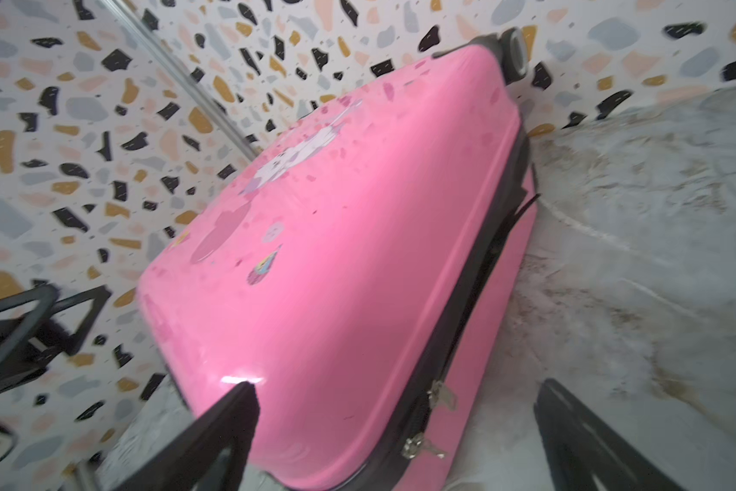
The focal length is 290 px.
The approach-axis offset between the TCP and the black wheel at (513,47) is 13 inches.
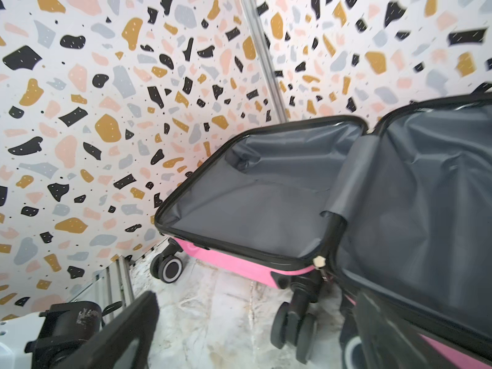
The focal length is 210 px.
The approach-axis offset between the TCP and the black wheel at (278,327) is 4 inches.
